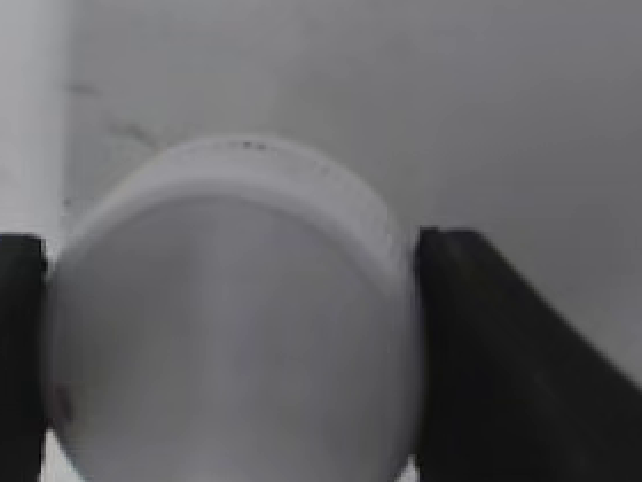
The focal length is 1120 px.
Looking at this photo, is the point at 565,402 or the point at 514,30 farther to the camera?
the point at 514,30

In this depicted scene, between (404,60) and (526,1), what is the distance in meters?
0.014

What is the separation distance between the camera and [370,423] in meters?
0.110

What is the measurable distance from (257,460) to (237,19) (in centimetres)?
4.5

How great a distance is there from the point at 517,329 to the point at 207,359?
3.0 cm

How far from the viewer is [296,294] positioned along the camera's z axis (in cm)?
10.8

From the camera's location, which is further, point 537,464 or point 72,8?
point 72,8

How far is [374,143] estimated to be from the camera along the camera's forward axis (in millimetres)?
122

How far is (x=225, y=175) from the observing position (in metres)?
0.107

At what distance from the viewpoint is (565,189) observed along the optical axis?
0.400ft

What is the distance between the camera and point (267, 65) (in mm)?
120

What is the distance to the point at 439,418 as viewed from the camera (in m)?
0.113

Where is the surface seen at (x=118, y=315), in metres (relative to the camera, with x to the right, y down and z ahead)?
(-0.020, 0.007, 0.109)

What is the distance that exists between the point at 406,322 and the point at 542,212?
0.92 inches

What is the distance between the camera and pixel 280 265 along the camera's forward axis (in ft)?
0.351

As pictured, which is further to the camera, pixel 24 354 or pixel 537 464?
pixel 24 354

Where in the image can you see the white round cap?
(232, 350)

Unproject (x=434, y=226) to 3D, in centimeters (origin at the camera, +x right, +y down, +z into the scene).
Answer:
(1.2, -0.2, 12.3)
